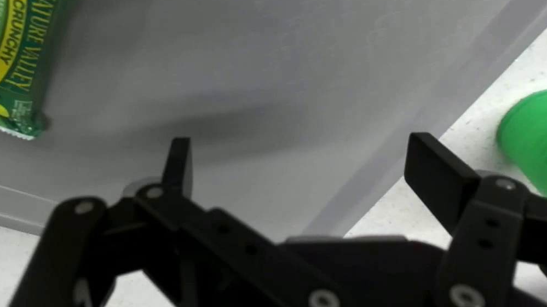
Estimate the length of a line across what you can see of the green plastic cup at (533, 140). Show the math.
True size ≈ 6.2 cm
Opposite edges: (533, 93), (533, 185)
Apparent size = 185 − 93 = 92 px
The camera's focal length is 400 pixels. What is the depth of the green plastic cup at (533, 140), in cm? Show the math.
Distance from the camera = focal length × true size / apparent size = 400 × 6.2 / 92 = 27.0 cm
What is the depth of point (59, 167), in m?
0.267
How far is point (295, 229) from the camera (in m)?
0.320
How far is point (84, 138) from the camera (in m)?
0.256
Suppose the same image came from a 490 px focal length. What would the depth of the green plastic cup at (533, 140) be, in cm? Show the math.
Distance from the camera = focal length × true size / apparent size = 490 × 6.2 / 92 = 33.0 cm
